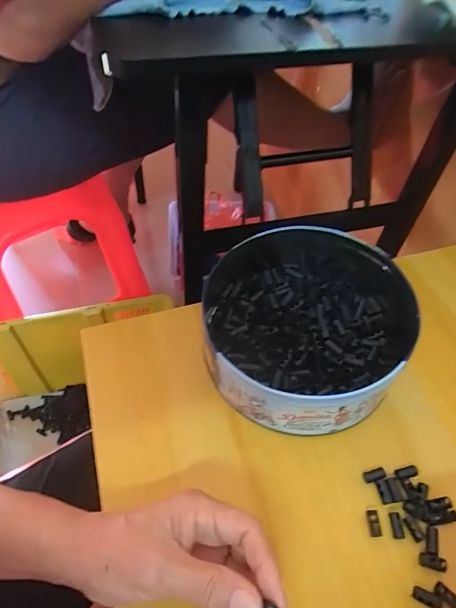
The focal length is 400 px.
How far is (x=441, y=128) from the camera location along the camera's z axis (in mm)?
501

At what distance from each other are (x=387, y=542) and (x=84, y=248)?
112.8 centimetres

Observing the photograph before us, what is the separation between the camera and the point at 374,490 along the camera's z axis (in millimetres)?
325

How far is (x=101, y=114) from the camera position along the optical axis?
0.544m

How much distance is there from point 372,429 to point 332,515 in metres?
0.081

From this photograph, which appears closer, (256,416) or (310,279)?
(256,416)

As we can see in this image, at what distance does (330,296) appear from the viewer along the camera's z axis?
0.408 metres

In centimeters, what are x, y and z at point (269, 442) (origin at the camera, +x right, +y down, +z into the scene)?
(3.6, 11.9, 34.4)

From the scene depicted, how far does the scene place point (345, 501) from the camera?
32.0 cm

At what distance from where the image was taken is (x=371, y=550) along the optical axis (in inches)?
11.91

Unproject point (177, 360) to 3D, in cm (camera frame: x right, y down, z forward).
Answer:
(-5.0, 5.5, 39.0)

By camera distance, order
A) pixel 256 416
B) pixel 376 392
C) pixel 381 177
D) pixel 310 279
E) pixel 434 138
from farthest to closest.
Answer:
pixel 381 177 → pixel 434 138 → pixel 310 279 → pixel 256 416 → pixel 376 392

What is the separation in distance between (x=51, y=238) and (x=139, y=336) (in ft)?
2.915

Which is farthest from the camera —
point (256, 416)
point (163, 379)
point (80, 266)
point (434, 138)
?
point (80, 266)

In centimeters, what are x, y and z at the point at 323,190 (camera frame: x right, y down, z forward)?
(27.3, -32.6, 113.5)

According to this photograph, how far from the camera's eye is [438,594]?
0.285 meters

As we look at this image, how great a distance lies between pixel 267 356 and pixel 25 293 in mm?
876

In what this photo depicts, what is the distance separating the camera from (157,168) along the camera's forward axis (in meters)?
1.240

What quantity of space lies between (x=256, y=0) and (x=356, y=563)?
21.43 inches

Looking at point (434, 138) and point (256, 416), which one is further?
point (434, 138)

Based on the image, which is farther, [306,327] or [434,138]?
[434,138]

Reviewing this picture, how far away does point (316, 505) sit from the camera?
31.9 cm

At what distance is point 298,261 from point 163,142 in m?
0.336
